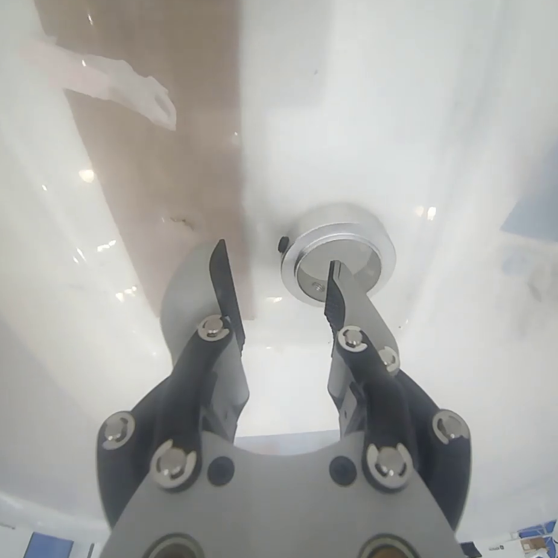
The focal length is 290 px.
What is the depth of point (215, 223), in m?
0.12
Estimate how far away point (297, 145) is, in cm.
10.2
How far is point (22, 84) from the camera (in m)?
0.09
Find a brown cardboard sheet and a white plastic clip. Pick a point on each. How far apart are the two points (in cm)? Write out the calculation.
Brown cardboard sheet: at (154, 151), depth ≈ 10.5 cm
White plastic clip: at (115, 81), depth ≈ 8.9 cm
Gap across the image ≈ 1.8 cm
Depth gap = 10.5 - 8.9 = 1.6 cm
Distance = sqrt(gap across the image^2 + depth gap^2) = sqrt(1.8^2 + 1.6^2) = 2.4 cm
